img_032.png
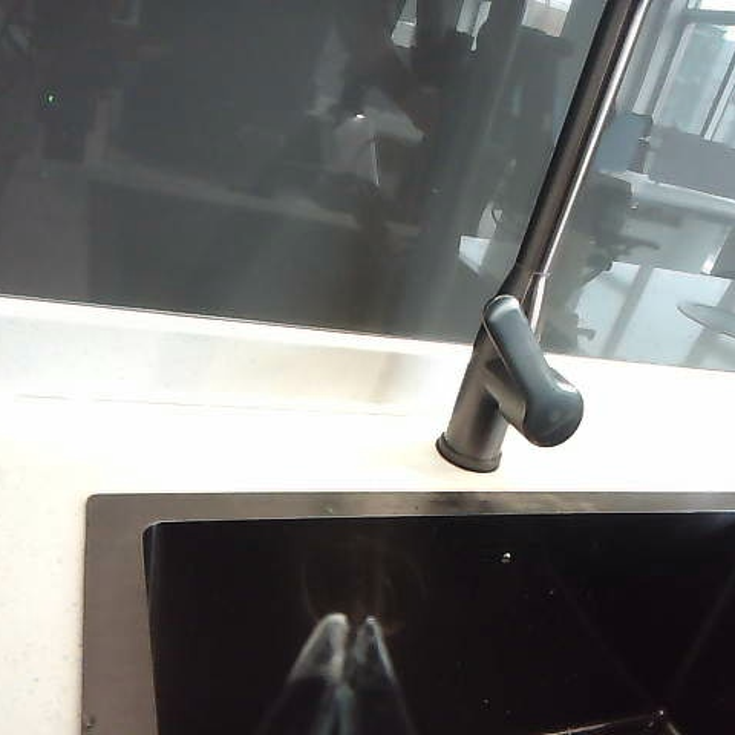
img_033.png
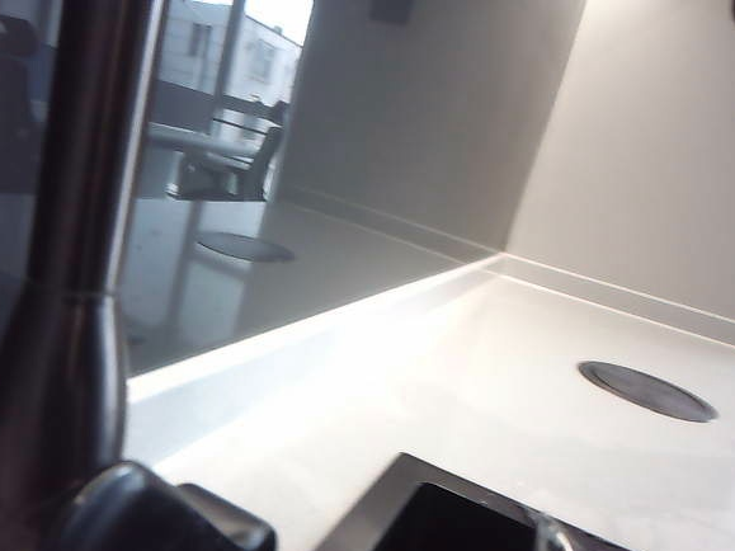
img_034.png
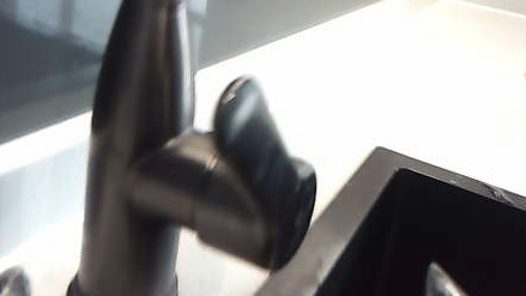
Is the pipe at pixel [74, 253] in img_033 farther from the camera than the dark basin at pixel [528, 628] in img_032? No.
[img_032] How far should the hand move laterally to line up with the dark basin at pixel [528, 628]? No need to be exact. 8 cm to the right.
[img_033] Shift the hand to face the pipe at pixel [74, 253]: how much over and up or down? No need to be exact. 7 cm to the left / 2 cm up.
